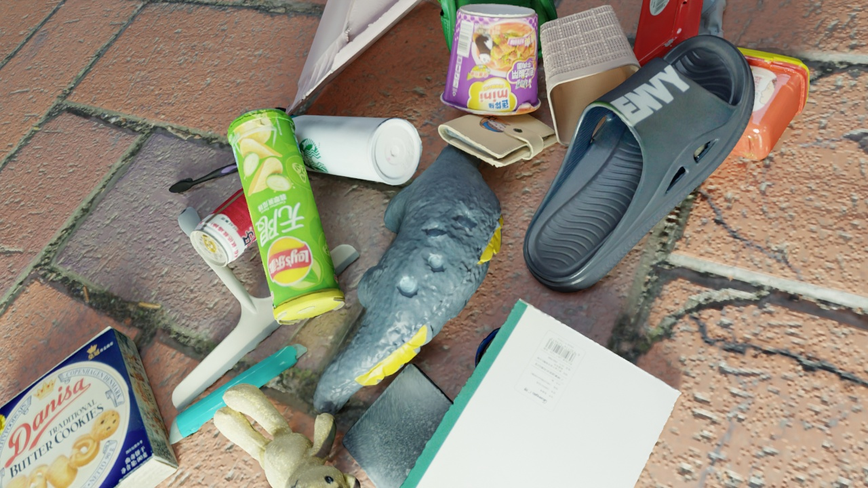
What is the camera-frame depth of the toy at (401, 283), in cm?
60.4
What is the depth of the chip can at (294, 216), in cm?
64.2
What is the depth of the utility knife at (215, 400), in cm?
62.7
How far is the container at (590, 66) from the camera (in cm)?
64.9
